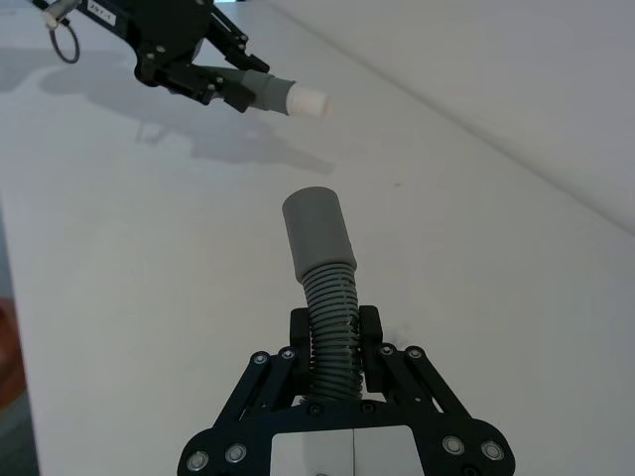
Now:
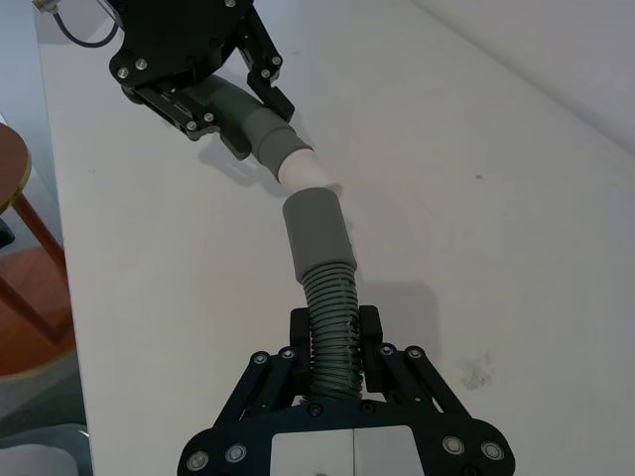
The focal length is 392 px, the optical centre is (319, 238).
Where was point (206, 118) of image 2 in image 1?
moved
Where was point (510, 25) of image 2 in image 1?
[416, 64]
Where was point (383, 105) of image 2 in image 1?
[311, 128]
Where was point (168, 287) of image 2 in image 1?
[108, 283]
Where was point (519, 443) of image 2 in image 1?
hidden
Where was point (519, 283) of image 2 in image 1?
[430, 265]
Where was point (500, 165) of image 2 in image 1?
[413, 173]
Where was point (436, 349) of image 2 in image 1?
hidden
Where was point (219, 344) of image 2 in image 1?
[159, 330]
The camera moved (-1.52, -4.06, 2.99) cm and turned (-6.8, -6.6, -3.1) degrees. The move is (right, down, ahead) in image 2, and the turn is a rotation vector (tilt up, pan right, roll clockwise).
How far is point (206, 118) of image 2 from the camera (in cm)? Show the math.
Match in image 1: it moved, so can't triangulate
Depth by eye ≈ 20.8 cm
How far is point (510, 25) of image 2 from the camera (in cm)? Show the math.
Match in image 1: (416, 64)
Lens distortion: small
Corrected for the turn = (416, 64) rotated by (6.8, 6.6, 3.1) degrees = (485, 4)
Shift in x = 485 - 510 = -25 px
Pixels from centre = 485 - 319 = 166 px
Depth = (focal length × move right - pixels from centre × move ahead) / shift = (392 × (-1.52) - 166 × 2.99) / (-25) = (-595.84 - 496.34) / (-25) = -1092.18 / (-25) = 43.7 cm
